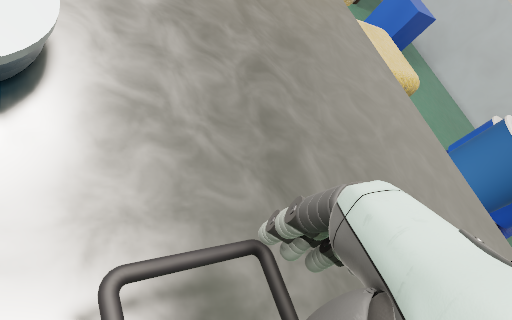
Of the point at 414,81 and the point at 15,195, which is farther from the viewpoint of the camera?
the point at 414,81

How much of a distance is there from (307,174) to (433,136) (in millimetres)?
388

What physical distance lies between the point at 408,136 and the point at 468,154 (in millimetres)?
1851

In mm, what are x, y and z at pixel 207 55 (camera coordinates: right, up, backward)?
(-56, 121, -428)

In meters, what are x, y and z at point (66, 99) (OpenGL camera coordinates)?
(-0.150, 0.048, -0.291)

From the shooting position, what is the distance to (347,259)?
0.384ft

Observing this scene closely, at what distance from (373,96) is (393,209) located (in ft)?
1.82

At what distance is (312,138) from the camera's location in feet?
1.49

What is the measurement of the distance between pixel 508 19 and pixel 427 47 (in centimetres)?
77.9

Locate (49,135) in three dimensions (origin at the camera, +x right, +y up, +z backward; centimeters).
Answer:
(-14.9, 1.8, -26.7)

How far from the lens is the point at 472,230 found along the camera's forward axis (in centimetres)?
55.9

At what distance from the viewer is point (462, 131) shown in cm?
352.7

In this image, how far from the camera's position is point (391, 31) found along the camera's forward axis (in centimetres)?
342.0

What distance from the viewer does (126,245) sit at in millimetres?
254

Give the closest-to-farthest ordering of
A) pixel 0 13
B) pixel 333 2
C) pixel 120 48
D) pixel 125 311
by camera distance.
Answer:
pixel 125 311, pixel 0 13, pixel 120 48, pixel 333 2

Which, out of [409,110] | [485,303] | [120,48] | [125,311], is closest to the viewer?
[485,303]

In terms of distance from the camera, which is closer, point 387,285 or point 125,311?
point 387,285

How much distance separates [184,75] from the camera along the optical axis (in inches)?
15.20

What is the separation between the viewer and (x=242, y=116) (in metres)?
0.40

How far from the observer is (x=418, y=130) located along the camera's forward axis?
65.7 centimetres

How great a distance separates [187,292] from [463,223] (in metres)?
0.47

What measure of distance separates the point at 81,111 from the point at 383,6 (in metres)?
3.72

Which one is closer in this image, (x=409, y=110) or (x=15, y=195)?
(x=15, y=195)
